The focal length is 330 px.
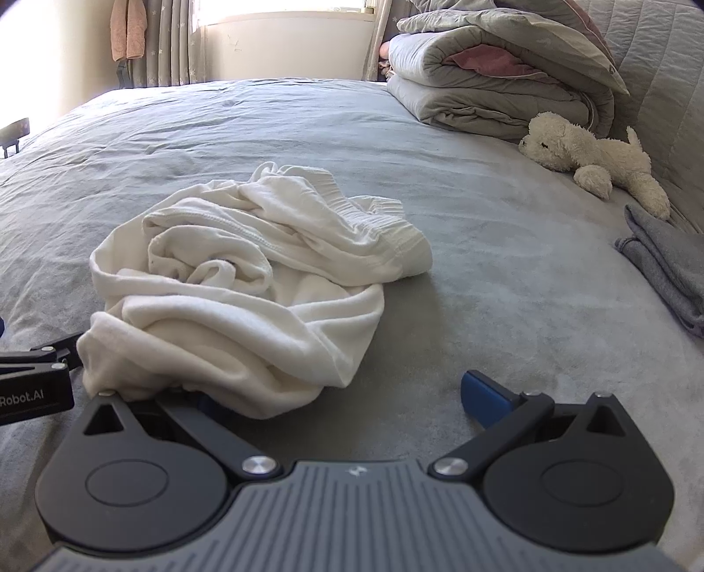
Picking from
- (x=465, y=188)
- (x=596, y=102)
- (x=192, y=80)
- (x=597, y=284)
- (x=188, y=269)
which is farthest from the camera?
(x=192, y=80)

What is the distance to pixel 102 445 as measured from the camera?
0.053 metres

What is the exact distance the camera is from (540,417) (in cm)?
7.5

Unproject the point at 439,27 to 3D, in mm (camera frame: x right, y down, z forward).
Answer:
(219, -684, 618)

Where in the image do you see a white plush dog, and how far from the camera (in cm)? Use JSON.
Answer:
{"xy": [593, 154], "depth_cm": 42.6}

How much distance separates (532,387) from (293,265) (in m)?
0.144

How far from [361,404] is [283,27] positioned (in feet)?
8.644

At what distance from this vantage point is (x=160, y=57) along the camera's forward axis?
166.0 cm

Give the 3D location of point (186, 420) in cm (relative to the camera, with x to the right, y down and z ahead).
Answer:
(-4.5, 3.4, 7.4)

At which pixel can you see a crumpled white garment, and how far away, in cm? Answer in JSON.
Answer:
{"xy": [246, 282], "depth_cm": 13.4}

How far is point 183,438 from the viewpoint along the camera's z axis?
0.072m

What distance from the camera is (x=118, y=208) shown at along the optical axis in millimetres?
255

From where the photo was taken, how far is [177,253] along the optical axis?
0.134 meters

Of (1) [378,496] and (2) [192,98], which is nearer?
(1) [378,496]

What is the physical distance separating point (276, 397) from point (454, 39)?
718 millimetres

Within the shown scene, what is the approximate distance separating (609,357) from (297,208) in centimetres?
22.8

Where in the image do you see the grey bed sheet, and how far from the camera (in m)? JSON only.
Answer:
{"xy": [505, 282], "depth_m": 0.223}

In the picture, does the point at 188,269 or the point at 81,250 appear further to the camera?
the point at 81,250

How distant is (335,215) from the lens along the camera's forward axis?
7.19 inches

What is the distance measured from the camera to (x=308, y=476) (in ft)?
0.186

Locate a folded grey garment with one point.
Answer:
[669,264]
